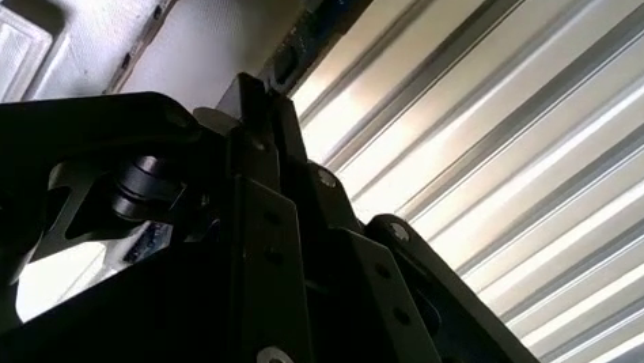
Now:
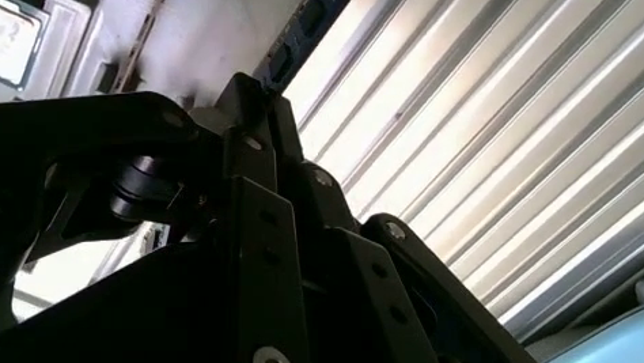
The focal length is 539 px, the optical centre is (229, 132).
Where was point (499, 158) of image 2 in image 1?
[521, 262]
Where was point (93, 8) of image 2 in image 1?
[55, 35]
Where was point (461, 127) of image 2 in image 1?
[485, 224]
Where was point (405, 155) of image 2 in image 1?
hidden
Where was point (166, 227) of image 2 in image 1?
on the gripper
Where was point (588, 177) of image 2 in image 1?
[615, 292]
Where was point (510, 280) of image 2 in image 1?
out of view
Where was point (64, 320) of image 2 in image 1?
on the gripper
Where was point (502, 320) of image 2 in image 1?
out of view
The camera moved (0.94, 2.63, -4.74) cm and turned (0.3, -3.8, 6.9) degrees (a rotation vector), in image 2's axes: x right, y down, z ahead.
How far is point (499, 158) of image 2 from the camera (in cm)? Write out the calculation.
In image 1: (521, 262)
Lens distortion: small
Corrected for the turn = (521, 262) rotated by (-0.3, 3.8, -6.9) degrees = (584, 231)
Parallax in x = 584 - 499 = 85 px
Pixels from centre = 584 - 229 = 355 px
Depth = (focal length * move right - pixels from centre * move ahead) / parallax = (539 * 0.94 - 355 * (-4.74)) / 85 = (506.66 - (-1682.7)) / 85 = 2189.36 / 85 = 25.8 cm
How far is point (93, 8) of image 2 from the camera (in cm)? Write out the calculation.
In image 1: (55, 35)
Lens distortion: small
Corrected for the turn = (55, 35) rotated by (-0.3, 3.8, -6.9) degrees = (84, 59)
Parallax in y = 59 - 8 = 51 px
Pixels from centre = 59 - 132 = -73 px
Depth = (focal length * move down - pixels from centre * move ahead) / parallax = (539 * 2.63 - (-73) * (-4.74)) / 51 = (1417.57 - 346.02) / 51 = 1071.55 / 51 = 21.0 cm
